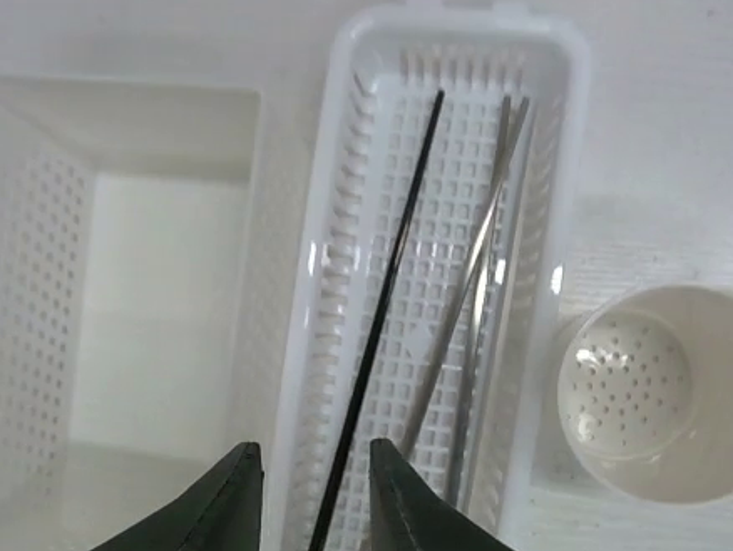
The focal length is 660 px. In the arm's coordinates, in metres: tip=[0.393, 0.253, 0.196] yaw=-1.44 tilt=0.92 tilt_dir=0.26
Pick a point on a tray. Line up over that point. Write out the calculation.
Tray: at (456, 27)
Where the gripper would land: (388, 421)
Error right in the picture ≈ 0.035 m
Error up in the picture ≈ 0.161 m
Picture right, in the arm's axes = (cos(yaw), sin(yaw)) = (cos(-1.44), sin(-1.44)) = (0.130, -0.991)
Picture up, in the arm's axes = (-sin(yaw), cos(yaw)) = (0.991, 0.130)
Move = error right × picture right + error up × picture up = 0.035 × (0.130, -0.991) + 0.161 × (0.991, 0.130) = (0.164, -0.014) m
Goal = tip + move = (0.393, 0.253) + (0.164, -0.014) = (0.557, 0.239) m
Length of the move = √(0.164² + (-0.014)²) = 0.165 m
Lined up already (within 0.02 m)? 0.165 ≥ 0.02, so no
